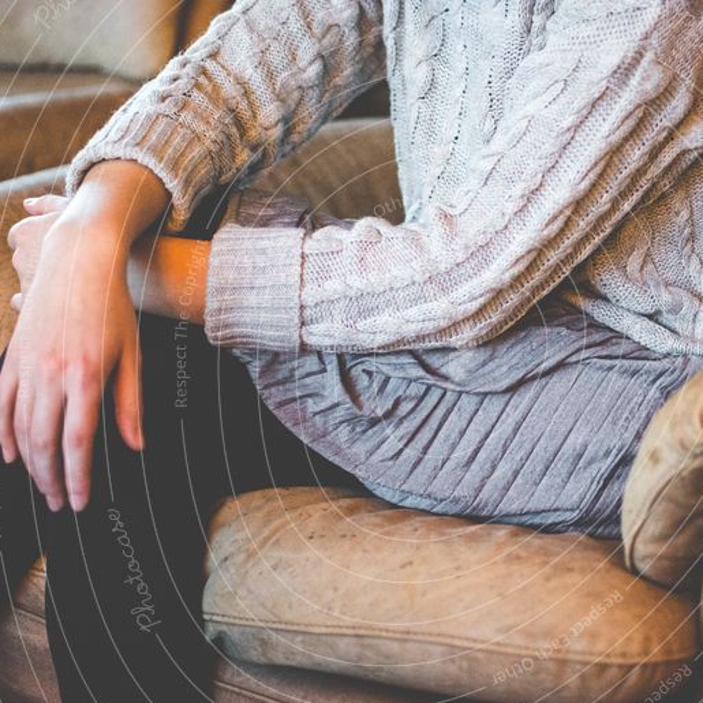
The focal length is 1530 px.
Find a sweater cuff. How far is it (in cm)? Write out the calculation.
Position in the image: (154, 156)
Edges: (93, 138), (216, 178)
Size in pixels = √((216 − 93)² + (178 − 138)²) = 129 px
Physical size ≈ 8.8 cm
Depth = focal length × physical size ÷ size in pixels = 1530 × 8.8 ÷ 129 = 104.4 cm
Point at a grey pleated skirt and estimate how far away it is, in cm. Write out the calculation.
Position in the image: (477, 411)
Edges: (239, 358), (636, 444)
Size in pixels = √((636 − 239)² + (444 − 358)²) = 406 px
Physical size ≈ 28.2 cm
Depth = focal length × physical size ÷ size in pixels = 1530 × 28.2 ÷ 406 = 106.3 cm
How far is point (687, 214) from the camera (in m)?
1.041
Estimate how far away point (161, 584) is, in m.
1.020
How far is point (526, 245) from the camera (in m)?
0.968
